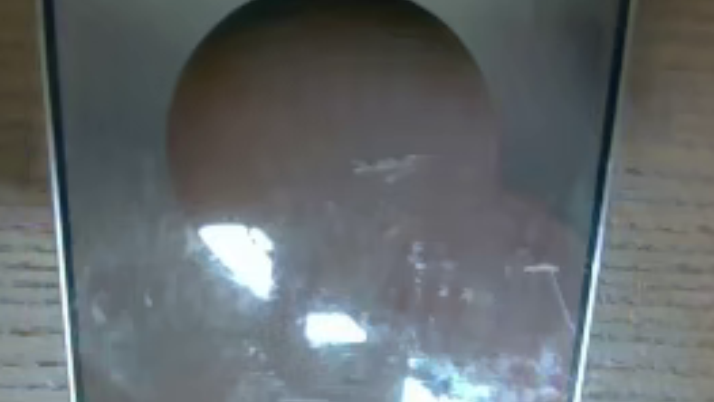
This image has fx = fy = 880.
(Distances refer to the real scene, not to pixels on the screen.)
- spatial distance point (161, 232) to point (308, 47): 34 mm.
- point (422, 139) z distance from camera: 121 mm.
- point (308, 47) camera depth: 115 mm.
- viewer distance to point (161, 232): 124 mm.
